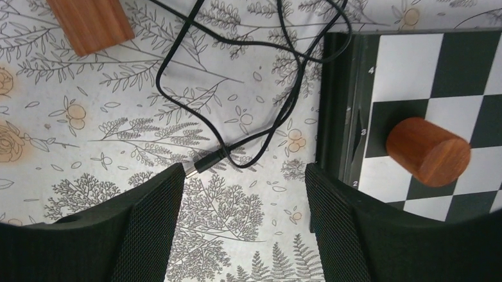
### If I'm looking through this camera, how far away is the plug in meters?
around 0.187 m

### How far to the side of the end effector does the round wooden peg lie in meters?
right 0.091 m

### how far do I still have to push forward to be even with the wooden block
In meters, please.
around 0.054 m

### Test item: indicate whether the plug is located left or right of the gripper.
left

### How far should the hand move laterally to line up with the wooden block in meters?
left 0.082 m

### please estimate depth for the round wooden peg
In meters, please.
around 0.136 m

